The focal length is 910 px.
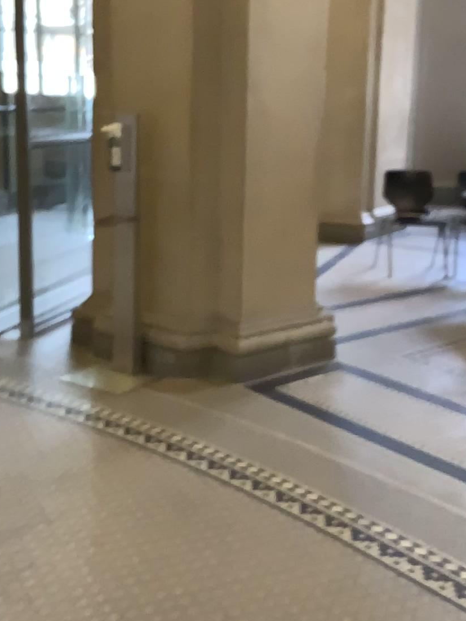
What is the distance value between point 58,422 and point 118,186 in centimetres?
136

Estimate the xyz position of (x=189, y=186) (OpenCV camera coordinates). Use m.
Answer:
(-0.22, -0.63, 4.62)

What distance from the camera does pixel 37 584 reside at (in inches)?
111

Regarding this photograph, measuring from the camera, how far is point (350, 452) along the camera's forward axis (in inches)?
151

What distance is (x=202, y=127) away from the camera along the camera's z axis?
14.9ft

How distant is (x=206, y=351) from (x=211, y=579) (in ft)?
6.53

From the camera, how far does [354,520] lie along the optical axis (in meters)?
3.25

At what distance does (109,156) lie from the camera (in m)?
4.81

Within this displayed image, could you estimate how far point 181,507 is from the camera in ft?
10.9

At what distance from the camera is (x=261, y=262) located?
473 cm

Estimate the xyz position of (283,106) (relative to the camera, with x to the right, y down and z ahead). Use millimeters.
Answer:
(253, -1039, 4570)

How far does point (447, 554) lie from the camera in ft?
10.0

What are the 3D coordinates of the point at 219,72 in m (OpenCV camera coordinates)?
(-0.07, -1.18, 4.46)

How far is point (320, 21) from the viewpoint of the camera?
4.64 m
